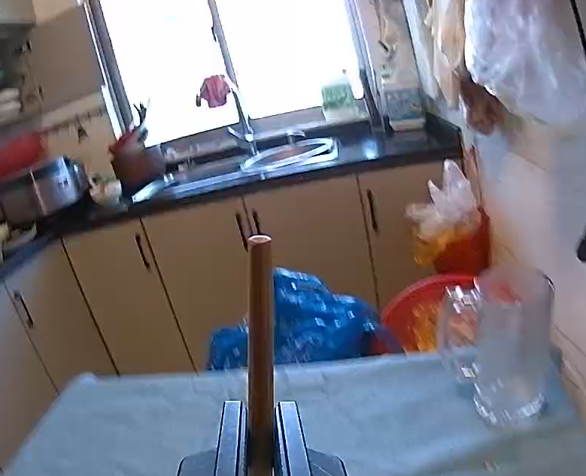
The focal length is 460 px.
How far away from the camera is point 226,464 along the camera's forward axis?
0.088m

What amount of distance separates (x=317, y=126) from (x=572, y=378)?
147.2 centimetres

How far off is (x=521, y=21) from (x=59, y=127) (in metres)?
2.041

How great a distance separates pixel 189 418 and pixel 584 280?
62.2cm

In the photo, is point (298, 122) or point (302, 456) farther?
point (298, 122)

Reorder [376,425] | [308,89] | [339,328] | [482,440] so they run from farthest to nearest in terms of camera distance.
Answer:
[308,89] > [339,328] > [376,425] > [482,440]

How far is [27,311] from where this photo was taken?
1.329 meters

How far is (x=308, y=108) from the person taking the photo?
1.966 m

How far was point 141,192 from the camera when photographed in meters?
1.708

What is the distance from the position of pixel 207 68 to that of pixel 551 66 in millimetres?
1694

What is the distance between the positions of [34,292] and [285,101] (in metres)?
1.279

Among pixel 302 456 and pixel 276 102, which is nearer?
pixel 302 456

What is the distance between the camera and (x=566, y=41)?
483mm

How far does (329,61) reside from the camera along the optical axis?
1892mm

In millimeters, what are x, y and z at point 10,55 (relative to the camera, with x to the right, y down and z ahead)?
(-1332, -941, 1825)

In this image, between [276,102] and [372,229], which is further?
[276,102]

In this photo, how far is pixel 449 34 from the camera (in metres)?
0.807

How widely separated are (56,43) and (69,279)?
3.746 ft

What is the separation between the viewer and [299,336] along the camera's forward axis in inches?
32.09

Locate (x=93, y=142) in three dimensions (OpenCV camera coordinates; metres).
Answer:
(-0.918, -0.468, 1.996)

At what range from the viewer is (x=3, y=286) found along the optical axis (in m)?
1.240

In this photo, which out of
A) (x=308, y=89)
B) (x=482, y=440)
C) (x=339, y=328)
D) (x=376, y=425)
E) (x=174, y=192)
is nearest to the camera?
(x=482, y=440)

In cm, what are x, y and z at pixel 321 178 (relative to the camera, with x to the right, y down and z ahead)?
(8.9, -18.5, 142.9)
